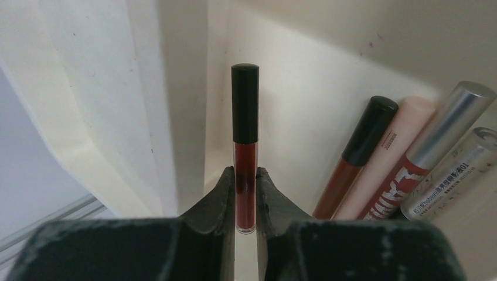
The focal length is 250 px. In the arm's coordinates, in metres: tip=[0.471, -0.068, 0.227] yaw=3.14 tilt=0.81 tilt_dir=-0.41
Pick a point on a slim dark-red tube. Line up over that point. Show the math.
Slim dark-red tube: at (245, 150)
Going straight down, the gripper lands at: (294, 139)
Gap right in the picture: about 0.007 m, ignoring height (the point only appears left of the landing spot because of the viewpoint)
Gap up in the picture: about 0.022 m, ignoring height (the point only appears below the landing spot because of the viewpoint)
Picture right, in the arm's axes = (cos(yaw), sin(yaw)) = (cos(3.14), sin(3.14)) = (-1.000, 0.002)
Picture up, in the arm's axes = (-sin(yaw), cos(yaw)) = (-0.002, -1.000)
Move = gap right * picture right + gap up * picture up = 0.007 * (-1.000, 0.002) + 0.022 * (-0.002, -1.000) = (-0.007, -0.022) m
New position = tip + move = (0.471, -0.068) + (-0.007, -0.022) = (0.464, -0.090) m
Distance to move = sqrt((-0.007)^2 + (-0.022)^2) = 0.023 m
Already lined up (within 0.02 m)? 0.023 >= 0.02, so no
